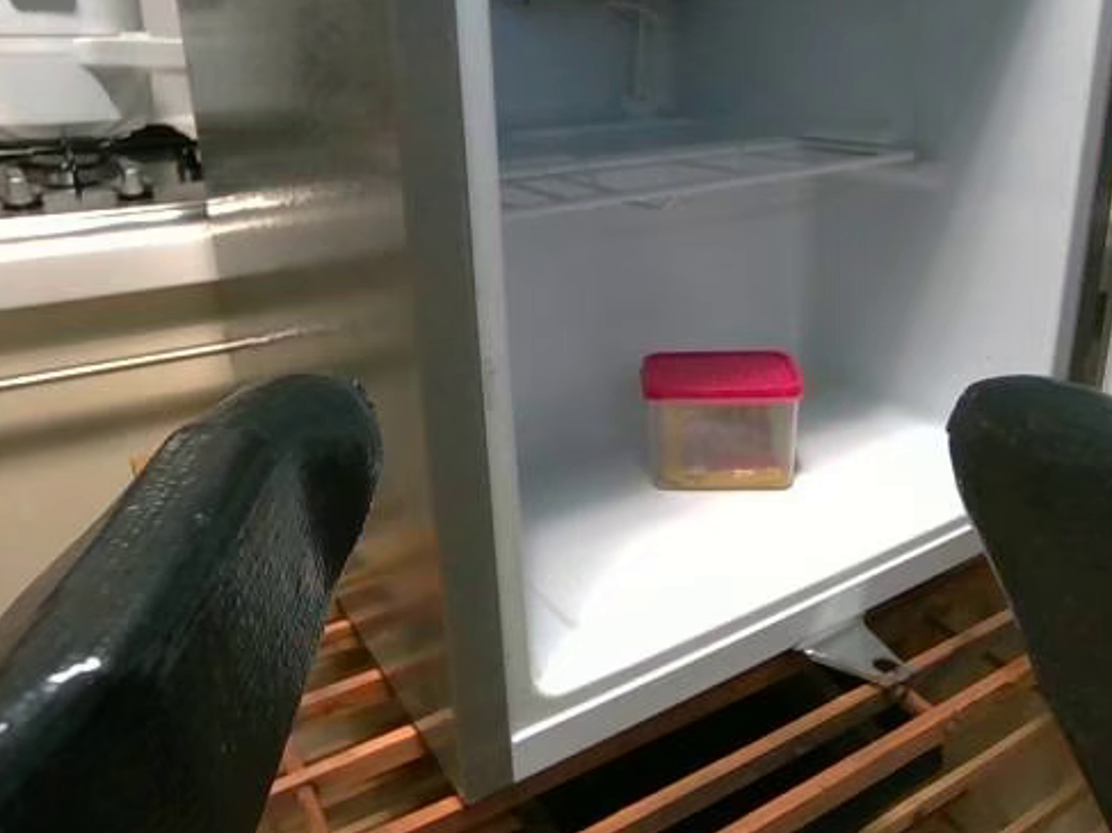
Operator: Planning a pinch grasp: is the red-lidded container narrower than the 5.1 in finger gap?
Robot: Yes
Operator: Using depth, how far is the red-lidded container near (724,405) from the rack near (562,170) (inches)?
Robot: 6.6 in
